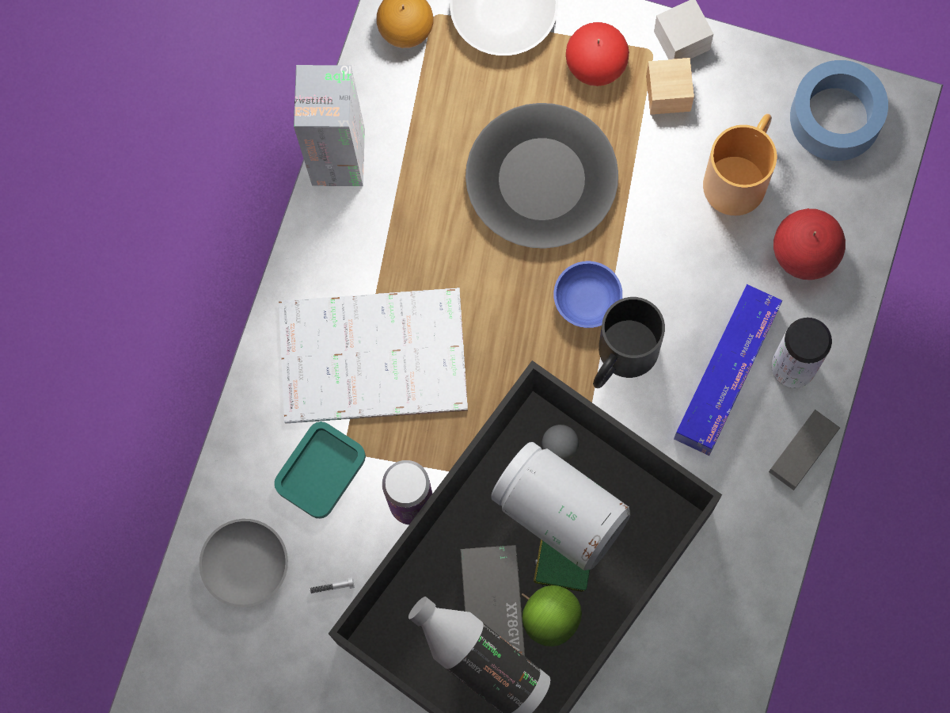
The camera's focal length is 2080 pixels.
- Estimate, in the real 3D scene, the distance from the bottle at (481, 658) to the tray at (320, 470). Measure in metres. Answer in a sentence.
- The direct distance between the bottle at (481, 658) and the tray at (320, 470) works out to 0.33 m.
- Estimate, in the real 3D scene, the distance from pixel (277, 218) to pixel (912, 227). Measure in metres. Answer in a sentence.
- The direct distance between pixel (277, 218) and pixel (912, 227) works out to 0.98 m.
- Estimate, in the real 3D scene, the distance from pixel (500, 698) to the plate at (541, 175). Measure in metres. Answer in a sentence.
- The direct distance between pixel (500, 698) and the plate at (541, 175) works out to 0.64 m.
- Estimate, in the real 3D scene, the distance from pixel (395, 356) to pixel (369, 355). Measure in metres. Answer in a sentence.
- The direct distance between pixel (395, 356) and pixel (369, 355) works out to 0.03 m.
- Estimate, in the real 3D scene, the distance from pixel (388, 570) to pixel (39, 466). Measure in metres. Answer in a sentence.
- The direct distance between pixel (388, 570) and pixel (39, 466) works out to 1.00 m.
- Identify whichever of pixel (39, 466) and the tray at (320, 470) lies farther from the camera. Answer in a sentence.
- Ranking pixel (39, 466) and the tray at (320, 470) by depth, the farther comes out as pixel (39, 466).
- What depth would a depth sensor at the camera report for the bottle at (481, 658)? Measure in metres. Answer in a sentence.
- The bottle at (481, 658) has a depth from the camera of 2.25 m.
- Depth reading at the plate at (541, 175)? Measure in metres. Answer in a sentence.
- Along the camera's viewing axis, the plate at (541, 175) is 2.52 m out.
